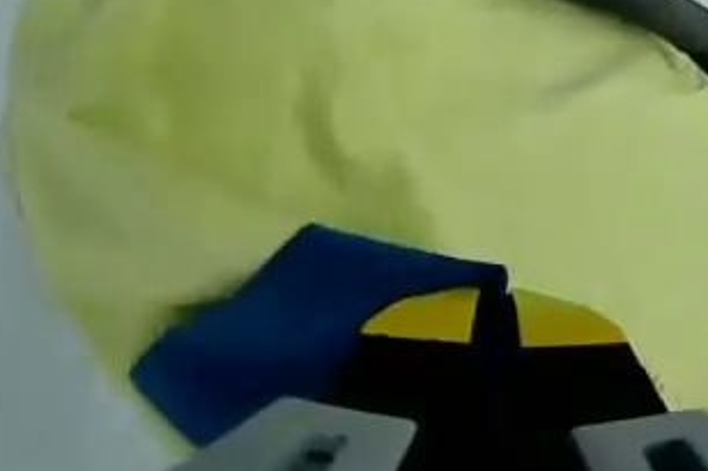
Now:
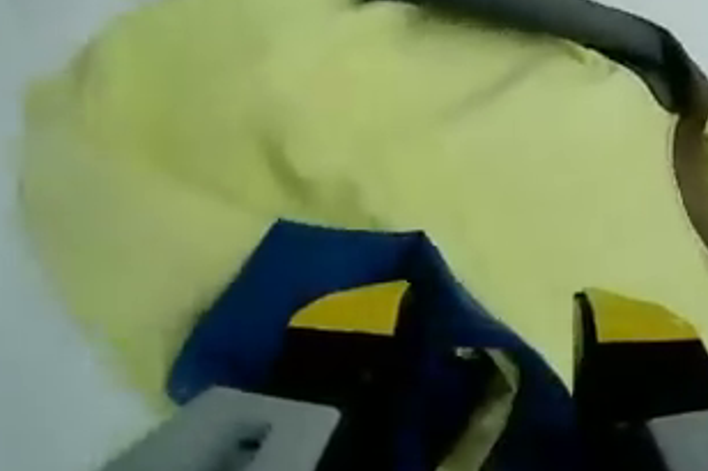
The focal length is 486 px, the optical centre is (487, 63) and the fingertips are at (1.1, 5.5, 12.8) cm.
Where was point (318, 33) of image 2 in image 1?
out of view
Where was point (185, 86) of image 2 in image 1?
[220, 20]
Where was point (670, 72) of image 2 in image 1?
out of view
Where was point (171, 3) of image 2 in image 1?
out of view
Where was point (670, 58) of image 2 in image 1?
out of view
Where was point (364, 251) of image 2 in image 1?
[419, 263]
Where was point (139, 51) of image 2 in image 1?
out of view
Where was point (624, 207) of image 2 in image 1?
[687, 243]
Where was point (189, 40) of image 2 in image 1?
out of view
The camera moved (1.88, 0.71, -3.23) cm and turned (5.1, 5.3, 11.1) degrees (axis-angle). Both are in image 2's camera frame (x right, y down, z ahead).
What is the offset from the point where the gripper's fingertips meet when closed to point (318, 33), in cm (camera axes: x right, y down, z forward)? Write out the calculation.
Same point in image 1: out of view, so can't triangulate
Depth by eye ≈ 19.6 cm
Right of the camera ≈ -7.1 cm
Down from the camera ≈ -1.3 cm
From the fingertips = (right, down, depth) - fingertips = (-7.1, -1.3, 19.6) - (1.1, 5.5, 12.8) = (-8.2, -6.8, 6.8) cm
Between the fingers? no
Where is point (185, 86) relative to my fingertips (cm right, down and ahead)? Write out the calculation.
Same point in image 1: (220, 20)
Lens distortion: large, but it has little effect on this depth
With the camera's turn undone = (220, 20) rotated by (-5.1, -5.3, -11.1) degrees = (159, 122)
Parallax in y = 122 - 86 = 36 px
Pixels from centre = 122 - 63 = 59 px
Depth = (focal length × move down - pixels from centre × move ahead) / parallax = (486 × 0.71 - 59 × (-3.23)) / 36 = (345.06 - (-190.57)) / 36 = 535.63 / 36 = 14.9 cm
Right of the camera ≈ -10.8 cm
Down from the camera ≈ 0.8 cm
From the fingertips = (right, down, depth) - fingertips = (-10.8, 0.8, 14.9) - (1.1, 5.5, 12.8) = (-11.9, -4.7, 2.1) cm
Between the fingers? no
